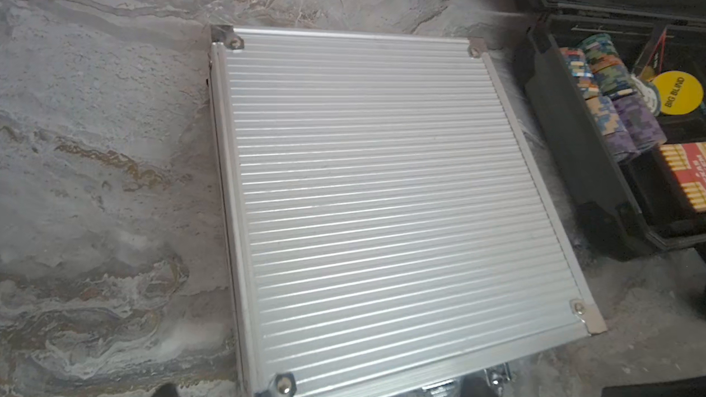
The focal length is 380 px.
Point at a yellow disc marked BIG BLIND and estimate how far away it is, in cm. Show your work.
Pixel: (676, 92)
Edges: (673, 71), (686, 113)
Size in pixels = √((686 - 673)² + (113 - 71)²) = 44 px
Real size ≈ 4.5 cm
Depth = focal length × real size / size in pixels = 380 × 4.5 / 44 = 38.9 cm
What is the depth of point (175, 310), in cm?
21.7
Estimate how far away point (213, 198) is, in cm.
24.8
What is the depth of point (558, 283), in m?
0.215
